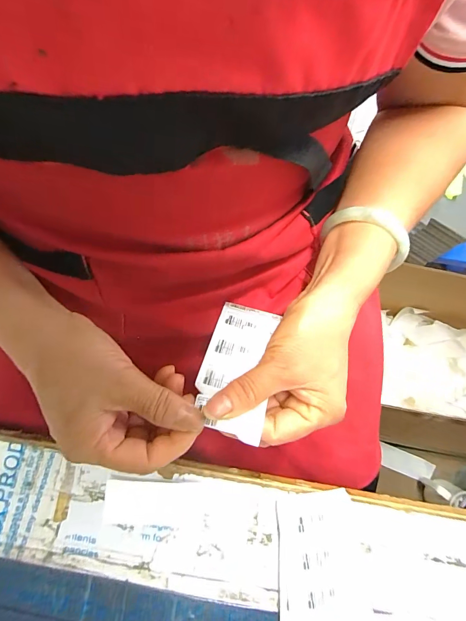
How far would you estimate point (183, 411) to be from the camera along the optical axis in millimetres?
219

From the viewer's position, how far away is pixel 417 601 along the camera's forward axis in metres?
0.27

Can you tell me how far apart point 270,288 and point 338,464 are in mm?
209

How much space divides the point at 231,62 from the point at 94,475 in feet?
1.01

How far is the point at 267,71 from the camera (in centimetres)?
16.4

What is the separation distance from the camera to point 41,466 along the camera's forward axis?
292mm

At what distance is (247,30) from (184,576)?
1.195 feet

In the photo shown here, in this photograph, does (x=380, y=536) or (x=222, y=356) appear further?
(x=380, y=536)

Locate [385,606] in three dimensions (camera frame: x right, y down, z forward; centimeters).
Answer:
(12.1, 23.5, 27.1)

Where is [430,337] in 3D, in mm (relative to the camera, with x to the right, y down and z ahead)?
(570, 78, 985)

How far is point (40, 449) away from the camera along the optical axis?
29.5 cm

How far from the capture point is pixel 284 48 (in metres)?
0.16

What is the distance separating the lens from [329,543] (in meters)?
0.27

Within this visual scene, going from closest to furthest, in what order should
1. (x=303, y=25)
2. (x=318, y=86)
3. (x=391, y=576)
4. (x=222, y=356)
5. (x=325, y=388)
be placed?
(x=303, y=25) < (x=318, y=86) < (x=325, y=388) < (x=222, y=356) < (x=391, y=576)

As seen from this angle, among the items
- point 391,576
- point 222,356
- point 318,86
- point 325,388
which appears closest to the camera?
point 318,86

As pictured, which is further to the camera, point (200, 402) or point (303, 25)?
point (200, 402)

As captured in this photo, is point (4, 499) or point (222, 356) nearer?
point (222, 356)

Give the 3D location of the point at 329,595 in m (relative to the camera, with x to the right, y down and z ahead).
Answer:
(0.073, 0.216, 0.258)

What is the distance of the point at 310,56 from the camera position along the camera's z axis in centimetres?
16.6

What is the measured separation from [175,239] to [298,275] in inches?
5.20

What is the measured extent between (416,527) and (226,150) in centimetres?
32.9

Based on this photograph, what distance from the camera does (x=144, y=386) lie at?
212 mm

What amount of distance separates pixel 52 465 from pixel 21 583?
3.52 inches
